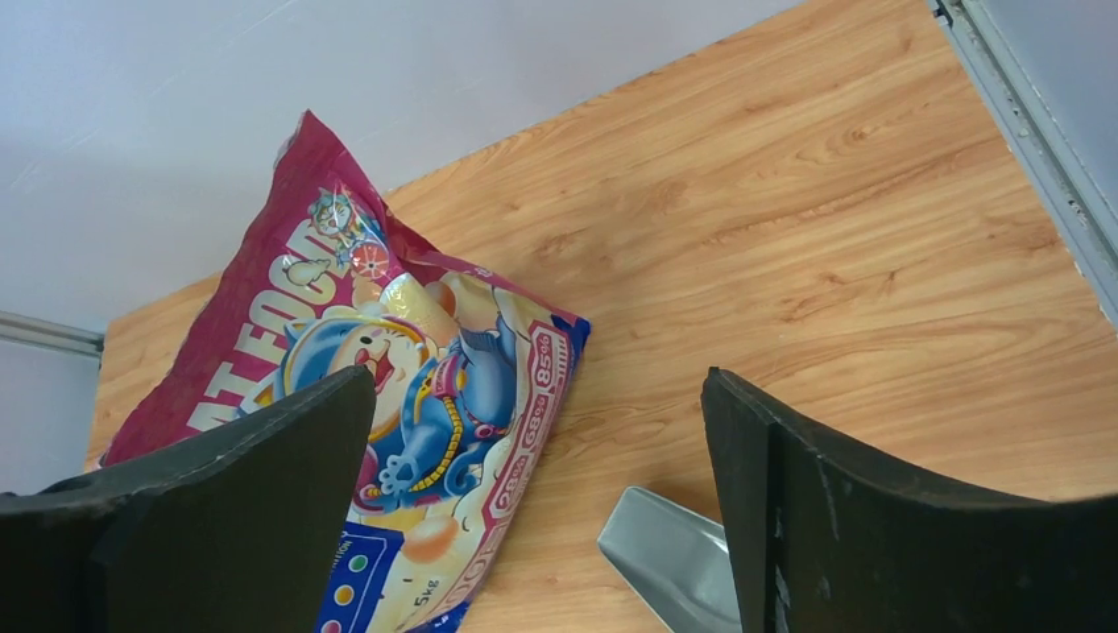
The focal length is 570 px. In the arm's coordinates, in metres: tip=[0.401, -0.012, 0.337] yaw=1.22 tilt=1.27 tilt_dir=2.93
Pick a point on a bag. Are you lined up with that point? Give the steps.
Bag: at (339, 296)
Spot straight below the gripper: (729, 478)
Error right in the image ≈ -0.154 m
Error up in the image ≈ 0.081 m
Image right, in the arm's axes = (cos(yaw), sin(yaw)) = (cos(1.22), sin(1.22)) = (0.344, 0.939)
Image up, in the arm's axes = (-sin(yaw), cos(yaw)) = (-0.939, 0.344)
Move = error right * image right + error up * image up = -0.154 * (0.344, 0.939) + 0.081 * (-0.939, 0.344) = (-0.129, -0.117) m
Target = tip + move = (0.401, -0.012) + (-0.129, -0.117) = (0.272, -0.129) m
Length of the move = sqrt((-0.129)^2 + (-0.117)^2) = 0.174 m
Lined up (within 0.02 m)? 0.174 >= 0.02, so no
